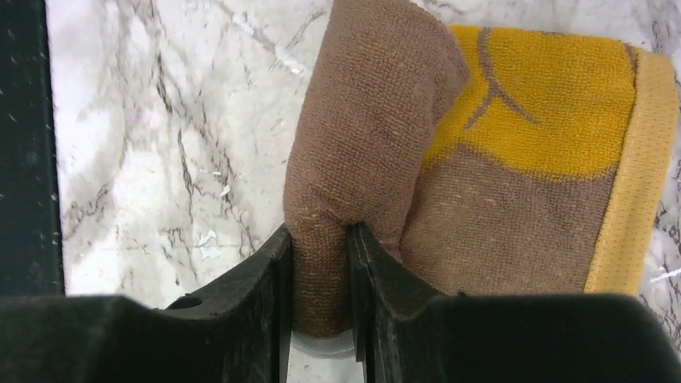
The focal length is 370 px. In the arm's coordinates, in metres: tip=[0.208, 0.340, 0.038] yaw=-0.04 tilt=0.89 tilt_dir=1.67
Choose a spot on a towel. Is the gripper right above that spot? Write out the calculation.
Towel: pixel (483, 142)
Spot straight below the gripper: (324, 229)
Error right in the image ≈ 0.066 m
Error up in the image ≈ 0.036 m
Image right, in the arm's axes = (cos(yaw), sin(yaw)) = (cos(-0.04), sin(-0.04)) = (0.999, -0.040)
Image up, in the arm's axes = (-sin(yaw), cos(yaw)) = (0.040, 0.999)
Move = error right * image right + error up * image up = 0.066 * (0.999, -0.040) + 0.036 * (0.040, 0.999) = (0.067, 0.033) m
New position = tip + move = (0.208, 0.340) + (0.067, 0.033) = (0.275, 0.373) m
Length of the move = sqrt(0.067^2 + 0.033^2) = 0.075 m
Lined up (within 0.02 m)? 0.075 >= 0.02, so no
